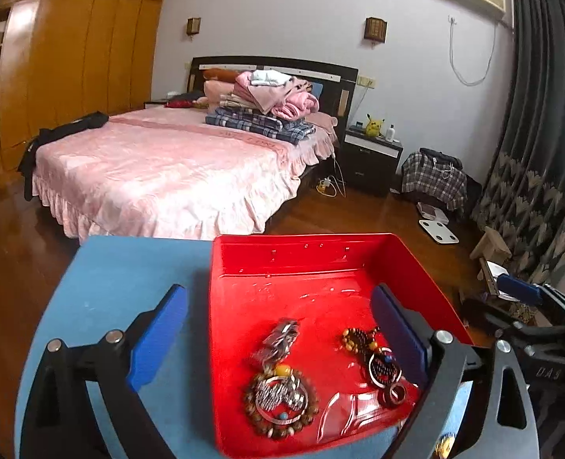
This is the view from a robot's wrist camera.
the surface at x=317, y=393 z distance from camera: 19.1 centimetres
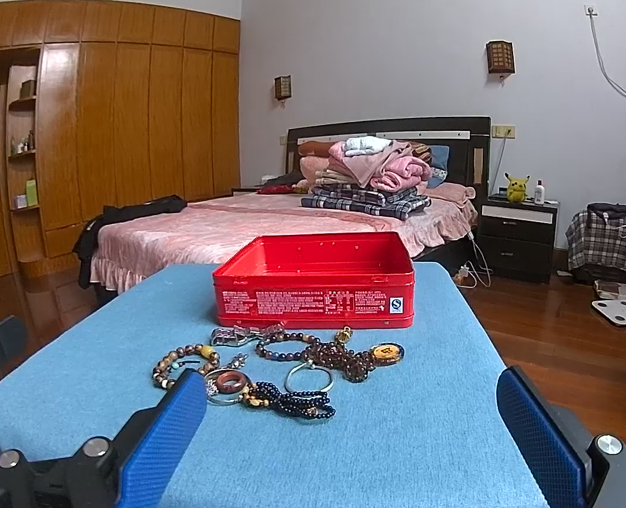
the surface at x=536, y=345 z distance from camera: 122.7 centimetres
